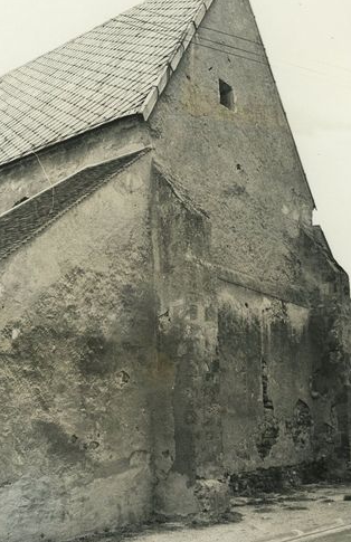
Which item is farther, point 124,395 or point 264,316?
point 264,316

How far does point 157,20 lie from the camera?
15940 mm

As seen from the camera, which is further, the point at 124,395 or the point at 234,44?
the point at 234,44

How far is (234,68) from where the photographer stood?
1510 centimetres

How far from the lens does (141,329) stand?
10.6 m

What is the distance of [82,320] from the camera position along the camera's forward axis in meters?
9.65

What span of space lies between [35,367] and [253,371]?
6162mm

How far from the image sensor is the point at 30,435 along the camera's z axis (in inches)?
341

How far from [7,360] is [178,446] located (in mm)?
3369

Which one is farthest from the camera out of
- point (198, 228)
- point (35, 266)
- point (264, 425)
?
point (264, 425)

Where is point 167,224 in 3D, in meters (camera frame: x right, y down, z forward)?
(-0.14, -0.80, 11.21)

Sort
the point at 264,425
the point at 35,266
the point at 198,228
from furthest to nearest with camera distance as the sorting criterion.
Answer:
the point at 264,425 → the point at 198,228 → the point at 35,266

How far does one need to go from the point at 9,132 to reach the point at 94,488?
9467mm

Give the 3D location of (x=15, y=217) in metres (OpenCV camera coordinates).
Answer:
(-2.55, -0.85, 10.43)

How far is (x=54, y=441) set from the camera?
352 inches

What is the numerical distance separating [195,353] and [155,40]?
756 centimetres

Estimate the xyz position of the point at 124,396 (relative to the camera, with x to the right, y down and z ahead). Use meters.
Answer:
(-0.79, 1.95, 10.20)

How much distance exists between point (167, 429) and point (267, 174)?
24.5ft

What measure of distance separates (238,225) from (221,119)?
2314mm

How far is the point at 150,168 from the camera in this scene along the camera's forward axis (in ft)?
37.6

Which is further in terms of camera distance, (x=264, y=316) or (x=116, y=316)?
(x=264, y=316)

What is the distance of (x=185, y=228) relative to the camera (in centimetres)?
1139

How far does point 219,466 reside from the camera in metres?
10.7
